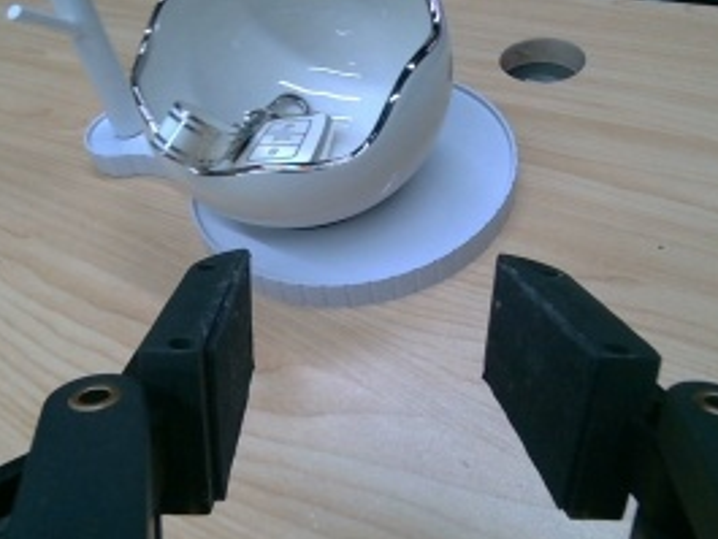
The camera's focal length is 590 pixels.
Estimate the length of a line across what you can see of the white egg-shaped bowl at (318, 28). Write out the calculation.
Actual size ≈ 13.1 cm
Opposite edges: (134, 90), (451, 90)
Apparent size = 451 - 134 = 317 px
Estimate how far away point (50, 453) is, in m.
0.061
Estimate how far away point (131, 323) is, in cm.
27.8
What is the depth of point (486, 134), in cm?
30.1
